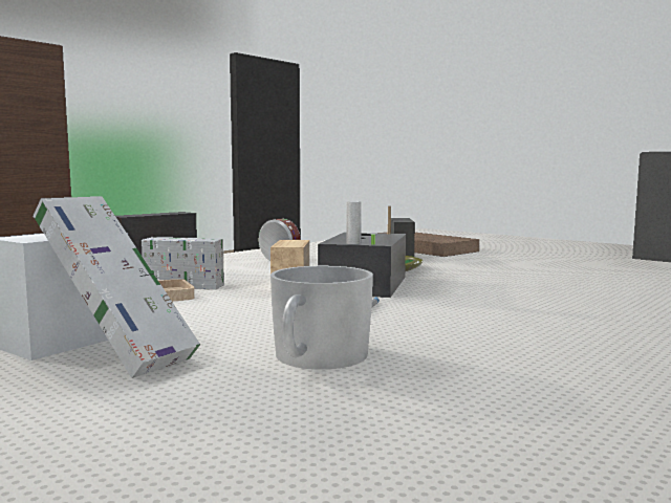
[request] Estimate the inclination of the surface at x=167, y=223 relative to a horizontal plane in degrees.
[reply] 90
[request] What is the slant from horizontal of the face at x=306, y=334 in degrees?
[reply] 86
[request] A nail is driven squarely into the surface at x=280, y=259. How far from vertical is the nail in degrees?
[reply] 90
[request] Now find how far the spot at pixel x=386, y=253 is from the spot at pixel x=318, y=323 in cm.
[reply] 32.7
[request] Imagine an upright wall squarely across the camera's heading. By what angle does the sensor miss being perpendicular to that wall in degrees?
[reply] 82
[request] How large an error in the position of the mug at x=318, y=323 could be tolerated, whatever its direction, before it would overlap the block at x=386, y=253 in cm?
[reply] 22.9
